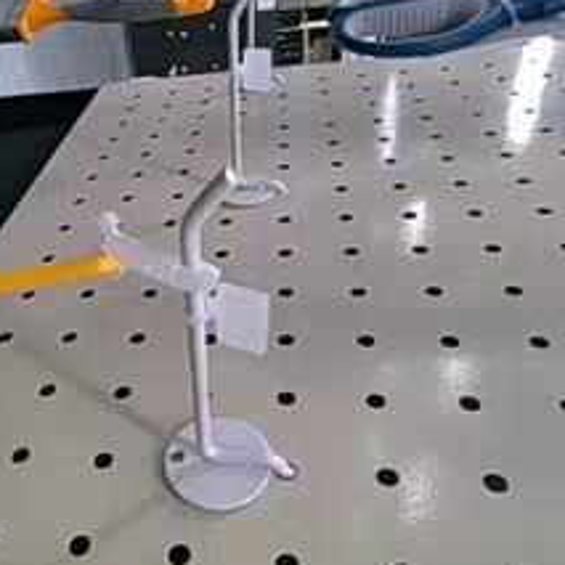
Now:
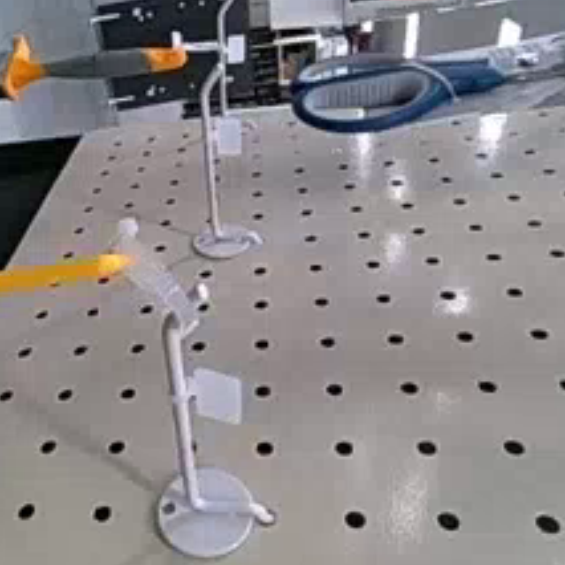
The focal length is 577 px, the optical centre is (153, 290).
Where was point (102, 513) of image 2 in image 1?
[102, 460]
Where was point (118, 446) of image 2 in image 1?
[123, 392]
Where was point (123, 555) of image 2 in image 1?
[124, 505]
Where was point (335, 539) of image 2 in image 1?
[364, 497]
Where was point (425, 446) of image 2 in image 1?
[468, 402]
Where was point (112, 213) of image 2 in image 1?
[129, 160]
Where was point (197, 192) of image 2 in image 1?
[220, 142]
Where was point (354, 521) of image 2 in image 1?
[386, 478]
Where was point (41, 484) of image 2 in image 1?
[38, 428]
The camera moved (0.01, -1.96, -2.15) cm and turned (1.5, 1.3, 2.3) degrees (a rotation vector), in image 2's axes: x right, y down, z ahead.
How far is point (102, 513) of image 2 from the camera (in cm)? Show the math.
Same point in image 1: (102, 460)
Lens distortion: small
Corrected for the turn = (102, 460) rotated by (-1.5, -1.3, -2.3) degrees = (96, 479)
Shift in y = 479 − 513 = -34 px
Pixels from centre = 479 − 290 = 189 px
Depth = (focal length × move down − pixels from centre × move ahead) ÷ shift = (577 × (-1.96) − 189 × (-2.15)) ÷ (-34) = (-1130.92 − (-406.35)) ÷ (-34) = -724.57 ÷ (-34) = 21.3 cm
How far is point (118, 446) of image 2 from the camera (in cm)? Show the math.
Same point in image 1: (123, 392)
Lens distortion: small
Corrected for the turn = (123, 392) rotated by (-1.5, -1.3, -2.3) degrees = (114, 409)
Shift in y = 409 − 446 = -37 px
Pixels from centre = 409 − 290 = 119 px
Depth = (focal length × move down − pixels from centre × move ahead) ÷ shift = (577 × (-1.96) − 119 × (-2.15)) ÷ (-37) = (-1130.92 − (-255.85)) ÷ (-37) = -875.07 ÷ (-37) = 23.7 cm
